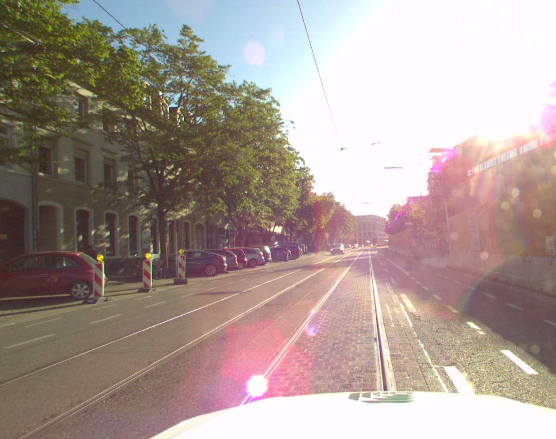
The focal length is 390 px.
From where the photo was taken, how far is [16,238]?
2006 centimetres

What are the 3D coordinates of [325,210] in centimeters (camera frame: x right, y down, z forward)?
(648, -116, 5104)

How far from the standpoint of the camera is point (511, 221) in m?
11.9

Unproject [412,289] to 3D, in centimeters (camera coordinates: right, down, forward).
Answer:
(414, 213, 1142)

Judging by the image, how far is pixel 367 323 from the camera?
708cm

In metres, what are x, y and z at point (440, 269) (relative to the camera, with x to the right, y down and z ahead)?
(8.74, 2.63, 19.67)

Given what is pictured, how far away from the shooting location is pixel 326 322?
751 cm

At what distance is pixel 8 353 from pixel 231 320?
11.1ft

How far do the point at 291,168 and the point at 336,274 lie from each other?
43.2 feet

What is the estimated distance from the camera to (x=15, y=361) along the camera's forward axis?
658 cm

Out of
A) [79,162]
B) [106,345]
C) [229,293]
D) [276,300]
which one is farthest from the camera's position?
[79,162]

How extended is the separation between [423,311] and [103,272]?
10129mm

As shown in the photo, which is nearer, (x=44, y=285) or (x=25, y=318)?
(x=25, y=318)

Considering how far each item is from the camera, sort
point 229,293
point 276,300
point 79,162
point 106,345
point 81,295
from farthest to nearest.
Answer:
point 79,162 → point 81,295 → point 229,293 → point 276,300 → point 106,345

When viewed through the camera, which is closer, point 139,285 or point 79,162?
point 139,285

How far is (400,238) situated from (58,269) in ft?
148

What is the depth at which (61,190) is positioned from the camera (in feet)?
73.6

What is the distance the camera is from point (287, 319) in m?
8.15

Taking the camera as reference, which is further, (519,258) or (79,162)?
(79,162)

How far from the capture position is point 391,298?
391 inches

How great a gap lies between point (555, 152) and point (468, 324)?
44129mm

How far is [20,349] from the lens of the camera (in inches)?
290

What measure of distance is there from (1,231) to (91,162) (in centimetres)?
637
